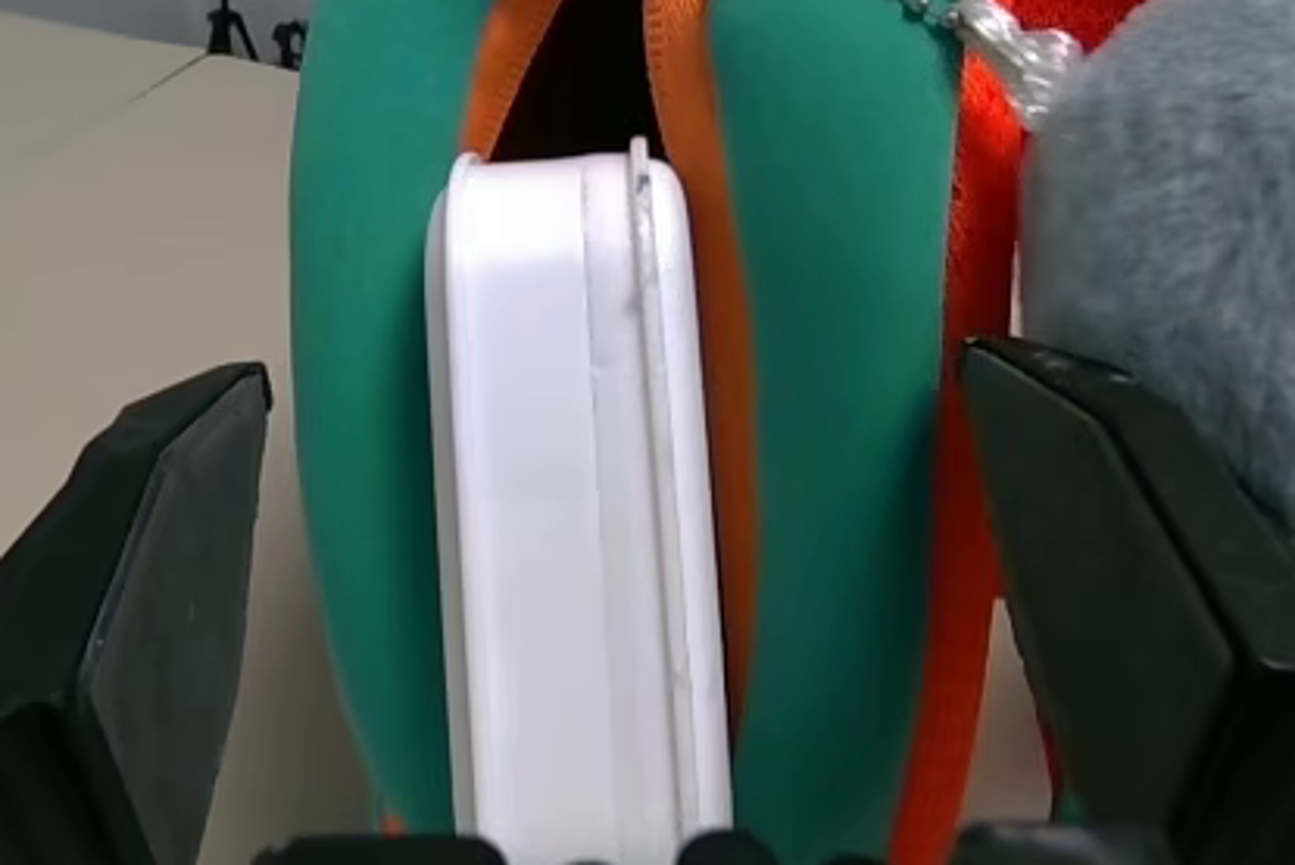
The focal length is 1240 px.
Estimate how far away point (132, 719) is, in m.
0.086
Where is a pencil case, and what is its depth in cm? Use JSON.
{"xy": [575, 501], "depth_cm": 12.8}
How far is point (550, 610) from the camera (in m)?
0.127
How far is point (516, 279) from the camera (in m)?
0.127
